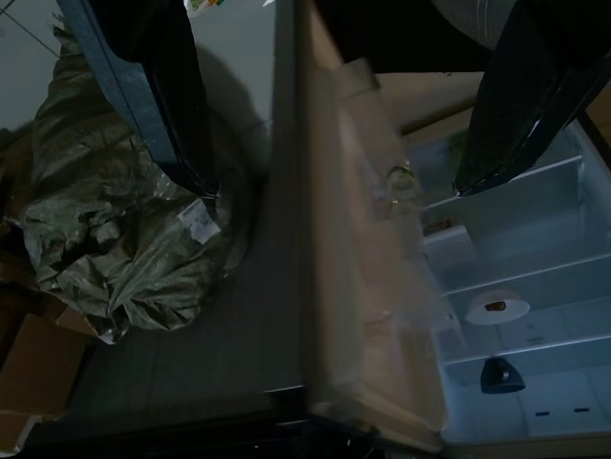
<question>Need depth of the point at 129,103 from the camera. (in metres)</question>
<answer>Roughly 0.072 m.</answer>
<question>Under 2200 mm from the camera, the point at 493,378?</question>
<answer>yes</answer>
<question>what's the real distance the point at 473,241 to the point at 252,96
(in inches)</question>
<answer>approx 30.3 in</answer>
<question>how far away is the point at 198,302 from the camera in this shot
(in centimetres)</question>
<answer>The camera is 105.5 cm from the point at 198,302.</answer>
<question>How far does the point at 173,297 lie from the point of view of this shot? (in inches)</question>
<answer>39.7 in from the camera.</answer>
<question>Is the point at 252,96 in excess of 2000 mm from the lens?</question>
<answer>no</answer>
